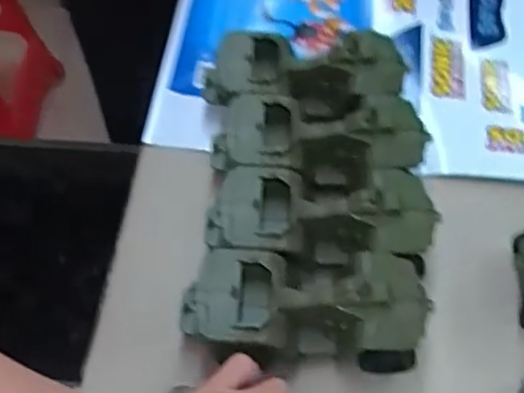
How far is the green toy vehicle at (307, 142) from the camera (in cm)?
59.6
